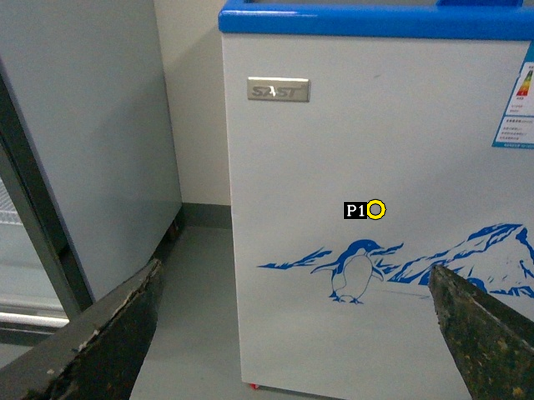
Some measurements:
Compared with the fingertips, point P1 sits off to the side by 5.3 inches right.
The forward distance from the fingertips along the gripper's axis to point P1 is 11.7 inches.
